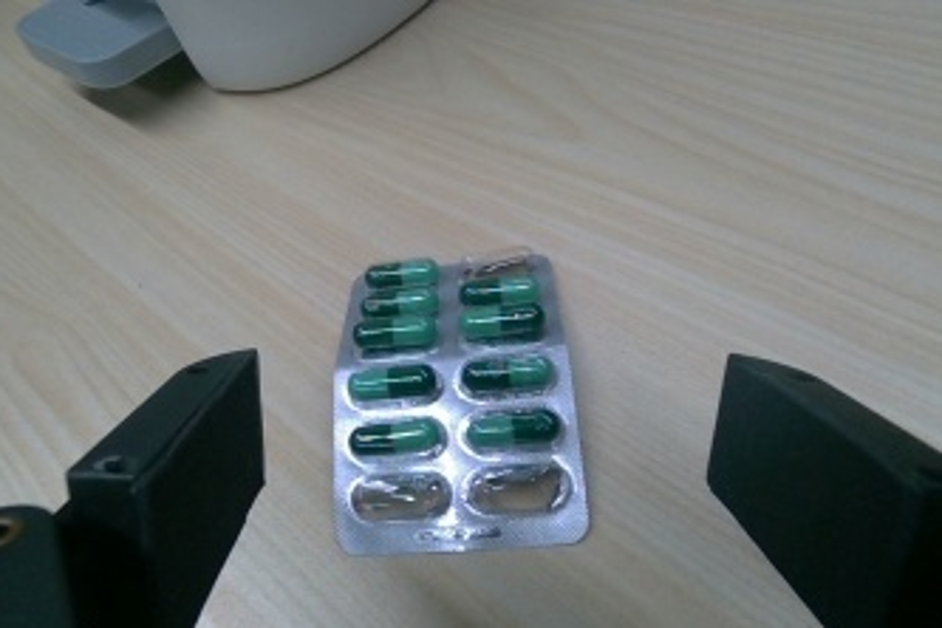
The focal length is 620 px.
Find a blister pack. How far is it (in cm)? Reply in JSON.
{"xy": [459, 405], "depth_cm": 14.4}
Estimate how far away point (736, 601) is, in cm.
12.3
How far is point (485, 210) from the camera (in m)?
0.190
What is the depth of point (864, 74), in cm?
19.5
